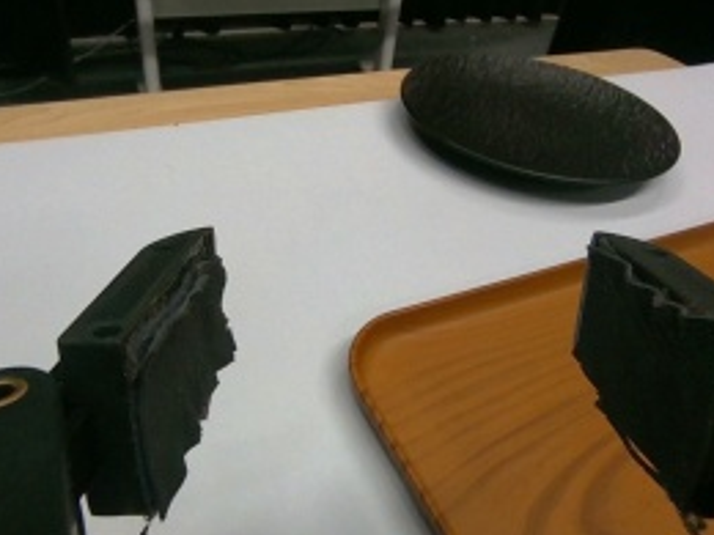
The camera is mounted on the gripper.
Given pixel x=97, y=152 and pixel x=59, y=289, the farther one from the lens is pixel x=97, y=152.
The range from the camera to pixel x=668, y=412 is 0.080 m.
The nearer to the camera, of pixel x=462, y=220 and pixel x=671, y=511, is pixel x=671, y=511.
In this image, the depth of pixel x=149, y=144 is roughly 0.400 m.
The Euclidean distance from pixel x=59, y=289 to pixel x=668, y=412 measures 0.280 m.
